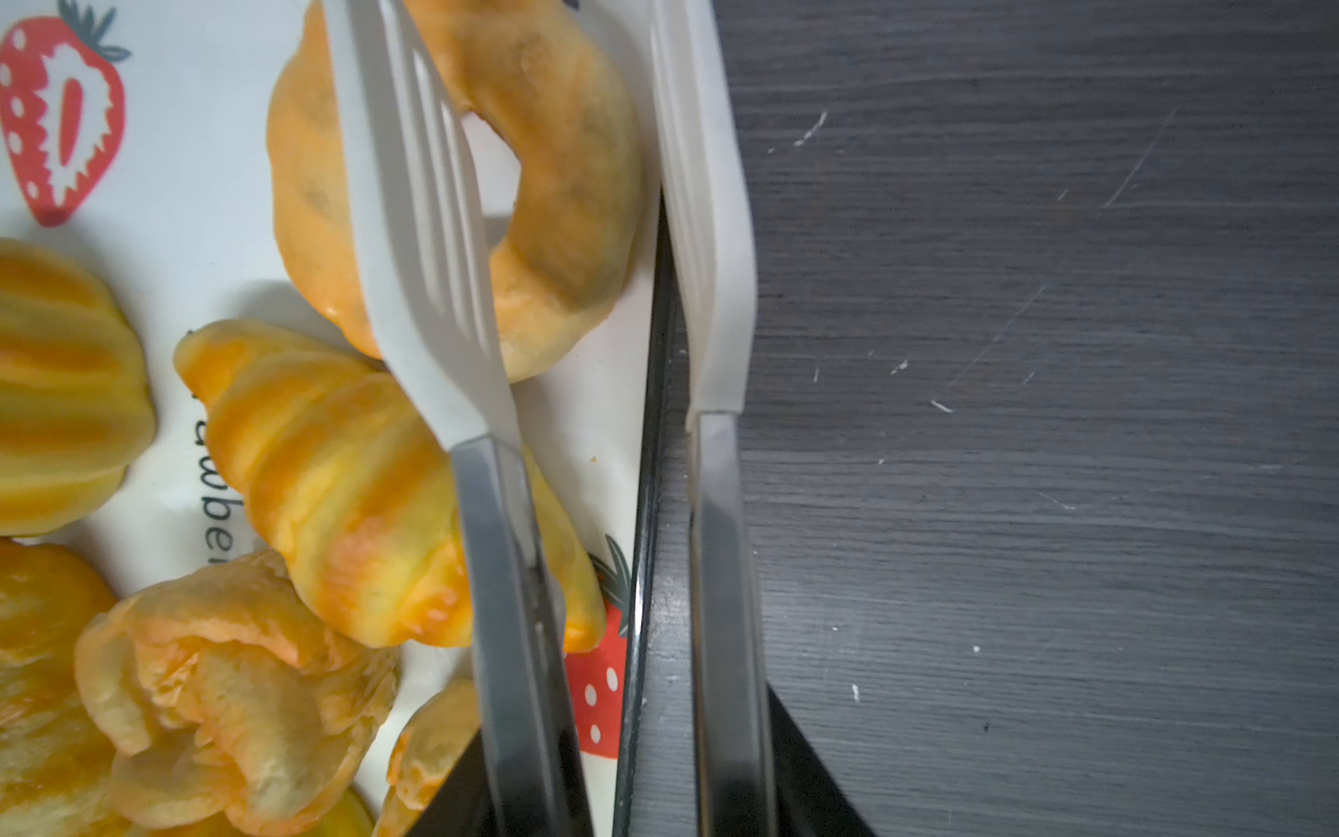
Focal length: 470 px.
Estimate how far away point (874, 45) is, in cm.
13.4
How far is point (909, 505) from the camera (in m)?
0.155
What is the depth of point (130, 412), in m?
0.160
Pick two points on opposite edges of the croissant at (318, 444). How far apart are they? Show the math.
Real span ≈ 11.3 cm
Edges: (234, 320), (455, 645)
Apparent span = sqrt((455 - 234)^2 + (645 - 320)^2) = 393 px
